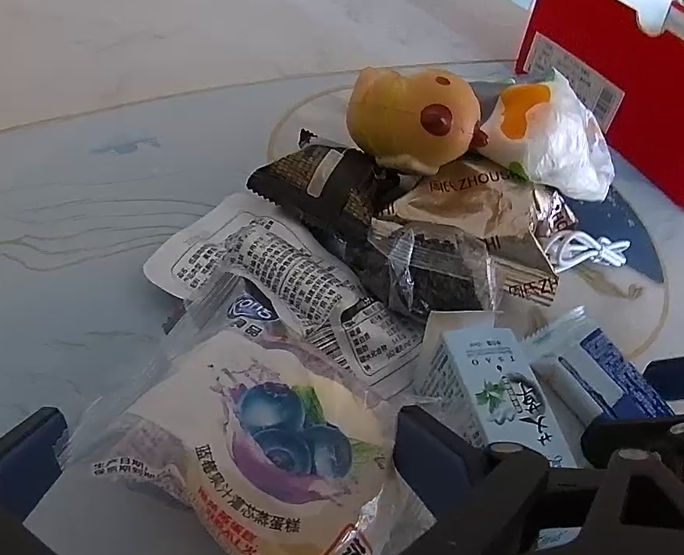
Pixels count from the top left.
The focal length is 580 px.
Camera-to-point column 38, row 334 range?
around 18.9 centimeters
does the camera sit more than 60 centimeters from point column 264, row 177
Answer yes or no.
no
What depth does the camera see point column 154, row 330 at?
around 20.5 centimeters
From the camera's point of view, is point column 72, row 284 more than 30 centimeters away? Answer yes or no.
no
Can you tell me which is farther away, point column 159, row 47 or point column 314, row 204?
point column 159, row 47
depth of point column 263, row 55
around 39.5 centimeters
